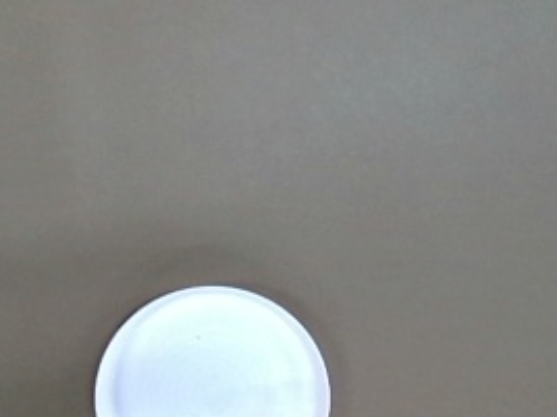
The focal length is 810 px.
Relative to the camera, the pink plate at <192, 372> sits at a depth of 628 mm.
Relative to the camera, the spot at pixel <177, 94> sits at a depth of 613 mm.
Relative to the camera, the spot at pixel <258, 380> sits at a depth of 632 mm.
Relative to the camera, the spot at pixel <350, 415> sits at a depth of 640 mm.
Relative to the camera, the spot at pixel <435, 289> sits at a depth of 637 mm.
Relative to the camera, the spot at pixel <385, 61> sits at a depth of 621 mm.
